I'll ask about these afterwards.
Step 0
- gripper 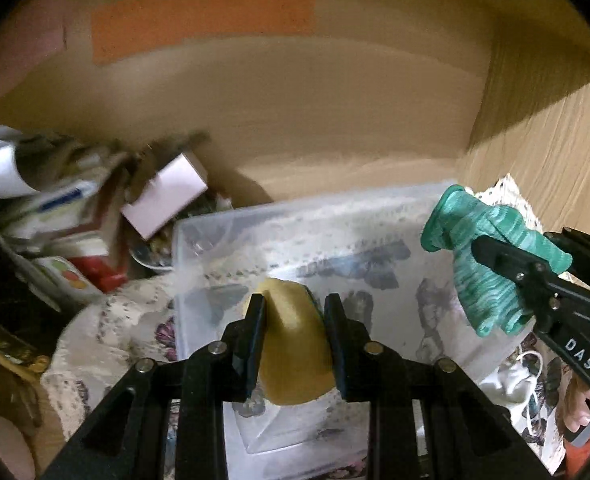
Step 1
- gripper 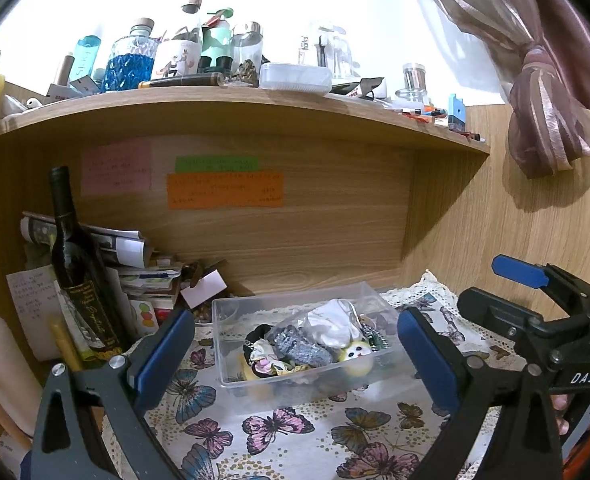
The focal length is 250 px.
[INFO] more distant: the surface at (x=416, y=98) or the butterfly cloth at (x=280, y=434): surface at (x=416, y=98)
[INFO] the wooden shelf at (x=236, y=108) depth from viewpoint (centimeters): 21.1
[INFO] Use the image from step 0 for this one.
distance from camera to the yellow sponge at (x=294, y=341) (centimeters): 9.5
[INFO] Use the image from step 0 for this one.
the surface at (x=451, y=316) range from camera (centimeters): 19.3
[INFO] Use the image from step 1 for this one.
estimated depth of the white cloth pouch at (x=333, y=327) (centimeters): 31.0
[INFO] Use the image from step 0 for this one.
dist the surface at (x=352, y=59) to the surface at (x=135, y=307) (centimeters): 30.2
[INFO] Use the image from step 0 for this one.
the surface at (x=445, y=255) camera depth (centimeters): 24.4
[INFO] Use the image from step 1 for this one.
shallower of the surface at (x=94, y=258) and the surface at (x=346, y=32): surface at (x=94, y=258)
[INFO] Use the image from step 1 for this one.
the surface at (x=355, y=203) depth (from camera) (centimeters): 50.5
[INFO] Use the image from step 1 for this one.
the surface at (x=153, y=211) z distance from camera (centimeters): 37.5
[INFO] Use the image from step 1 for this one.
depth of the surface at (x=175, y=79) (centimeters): 16.2
